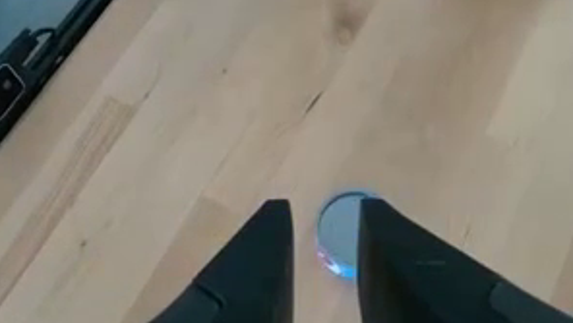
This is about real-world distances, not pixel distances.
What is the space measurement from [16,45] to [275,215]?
0.528 m

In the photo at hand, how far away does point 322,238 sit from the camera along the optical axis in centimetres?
49.3

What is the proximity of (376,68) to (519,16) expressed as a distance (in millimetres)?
151

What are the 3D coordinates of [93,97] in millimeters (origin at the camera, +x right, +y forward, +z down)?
(-181, 575, -60)

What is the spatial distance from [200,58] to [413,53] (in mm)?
201

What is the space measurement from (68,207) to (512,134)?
1.280 ft

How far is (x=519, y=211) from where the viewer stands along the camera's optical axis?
1.724 ft

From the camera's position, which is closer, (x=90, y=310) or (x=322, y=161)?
(x=90, y=310)

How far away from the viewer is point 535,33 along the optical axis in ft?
1.944

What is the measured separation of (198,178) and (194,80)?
10.0cm

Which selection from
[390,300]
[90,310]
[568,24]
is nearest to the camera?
[390,300]

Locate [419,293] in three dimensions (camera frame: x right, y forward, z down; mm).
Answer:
(15, 75, 15)

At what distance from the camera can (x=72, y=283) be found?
508 millimetres

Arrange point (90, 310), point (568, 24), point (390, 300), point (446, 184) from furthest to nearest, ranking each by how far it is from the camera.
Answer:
point (568, 24) → point (446, 184) → point (90, 310) → point (390, 300)

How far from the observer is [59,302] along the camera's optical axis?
1.647 feet

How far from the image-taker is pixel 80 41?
602 mm

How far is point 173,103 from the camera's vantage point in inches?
22.50

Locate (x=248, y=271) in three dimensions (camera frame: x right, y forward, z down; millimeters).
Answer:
(-5, 76, 13)

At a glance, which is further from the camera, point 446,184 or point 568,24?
point 568,24

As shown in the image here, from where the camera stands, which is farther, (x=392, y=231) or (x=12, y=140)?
(x=12, y=140)

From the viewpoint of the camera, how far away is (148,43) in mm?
598

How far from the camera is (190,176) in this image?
54.3 cm

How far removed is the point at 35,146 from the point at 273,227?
1.701 feet
